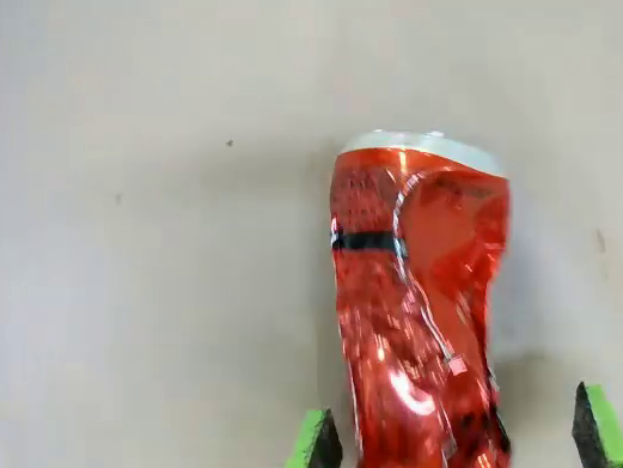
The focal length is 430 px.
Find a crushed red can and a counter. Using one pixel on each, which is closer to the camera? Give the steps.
Crushed red can: at (422, 346), depth ~ 12.0 cm
Counter: at (146, 238), depth ~ 15.5 cm
Compare the depths: 12.0 < 15.5
Answer: crushed red can
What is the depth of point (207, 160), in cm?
15.2
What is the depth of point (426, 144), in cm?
11.0
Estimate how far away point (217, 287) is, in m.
0.16
